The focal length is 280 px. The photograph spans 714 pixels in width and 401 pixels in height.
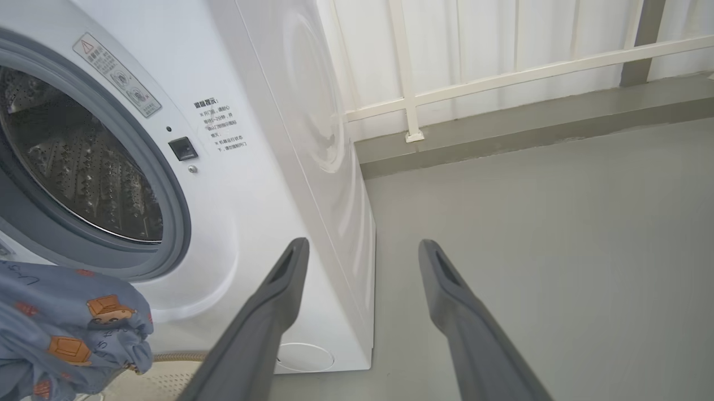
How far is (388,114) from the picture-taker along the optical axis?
1.053 m

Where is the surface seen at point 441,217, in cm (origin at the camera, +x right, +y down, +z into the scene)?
(23.6, 4.7, 75.7)

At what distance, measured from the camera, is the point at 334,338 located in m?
0.412

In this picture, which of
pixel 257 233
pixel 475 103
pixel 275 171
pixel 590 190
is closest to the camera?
pixel 275 171

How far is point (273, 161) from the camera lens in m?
0.256

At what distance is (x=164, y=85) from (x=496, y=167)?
2.925 feet

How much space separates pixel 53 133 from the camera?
503mm

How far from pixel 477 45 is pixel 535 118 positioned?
12.51 inches

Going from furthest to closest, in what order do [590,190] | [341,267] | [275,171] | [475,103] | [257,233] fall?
[475,103] > [590,190] > [341,267] > [257,233] > [275,171]

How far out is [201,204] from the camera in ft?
1.032

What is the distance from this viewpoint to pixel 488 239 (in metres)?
0.651

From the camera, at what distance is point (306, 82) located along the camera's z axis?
36.9 centimetres

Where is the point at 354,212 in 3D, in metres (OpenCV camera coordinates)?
(-0.003, 0.023, 0.538)

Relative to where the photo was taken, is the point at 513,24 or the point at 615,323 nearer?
the point at 615,323

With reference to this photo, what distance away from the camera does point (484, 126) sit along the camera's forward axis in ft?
3.238

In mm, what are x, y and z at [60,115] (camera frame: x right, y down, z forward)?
(-586, -168, 514)

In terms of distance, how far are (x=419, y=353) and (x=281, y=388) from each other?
26.2cm

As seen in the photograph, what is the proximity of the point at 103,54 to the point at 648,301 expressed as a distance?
2.618ft

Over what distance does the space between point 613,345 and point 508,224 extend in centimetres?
31.2

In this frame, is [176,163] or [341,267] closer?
[176,163]

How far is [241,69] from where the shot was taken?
8.67 inches

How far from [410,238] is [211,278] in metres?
0.488

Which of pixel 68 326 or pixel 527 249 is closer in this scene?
pixel 68 326
